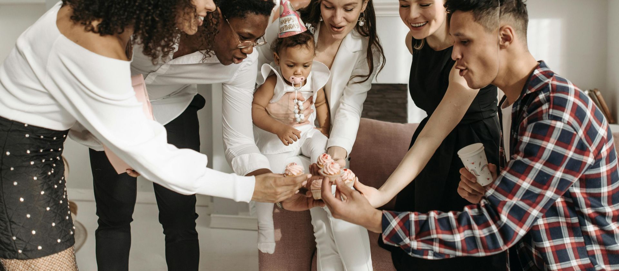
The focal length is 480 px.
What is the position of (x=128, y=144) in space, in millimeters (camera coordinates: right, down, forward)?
(-438, 23, 1169)

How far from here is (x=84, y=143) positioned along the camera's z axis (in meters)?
1.58

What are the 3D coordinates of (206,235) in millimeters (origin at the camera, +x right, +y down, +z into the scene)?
(-698, 679, 3289)

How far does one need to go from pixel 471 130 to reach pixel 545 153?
711mm

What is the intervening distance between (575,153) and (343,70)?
1105mm

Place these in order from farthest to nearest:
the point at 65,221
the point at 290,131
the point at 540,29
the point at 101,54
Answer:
the point at 540,29, the point at 290,131, the point at 65,221, the point at 101,54

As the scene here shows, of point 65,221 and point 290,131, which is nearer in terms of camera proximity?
point 65,221

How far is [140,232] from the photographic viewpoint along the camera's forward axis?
10.8 feet

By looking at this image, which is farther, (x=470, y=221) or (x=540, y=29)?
(x=540, y=29)

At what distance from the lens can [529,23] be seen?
3.60 meters

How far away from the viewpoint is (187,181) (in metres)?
1.28

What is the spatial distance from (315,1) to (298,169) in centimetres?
78

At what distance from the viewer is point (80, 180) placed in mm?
3873

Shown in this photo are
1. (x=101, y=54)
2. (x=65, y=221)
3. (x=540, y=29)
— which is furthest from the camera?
(x=540, y=29)

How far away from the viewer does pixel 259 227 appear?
6.81ft

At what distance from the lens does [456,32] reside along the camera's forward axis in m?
1.35

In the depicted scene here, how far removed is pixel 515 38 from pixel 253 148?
994mm

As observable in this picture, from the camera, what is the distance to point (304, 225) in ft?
6.81

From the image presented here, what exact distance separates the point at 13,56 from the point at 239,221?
2.36 metres

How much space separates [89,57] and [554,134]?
1083 mm

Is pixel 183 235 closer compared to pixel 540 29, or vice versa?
pixel 183 235

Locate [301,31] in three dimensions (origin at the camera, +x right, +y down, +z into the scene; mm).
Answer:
(-31, -389, 1817)

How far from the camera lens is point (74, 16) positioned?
1129mm
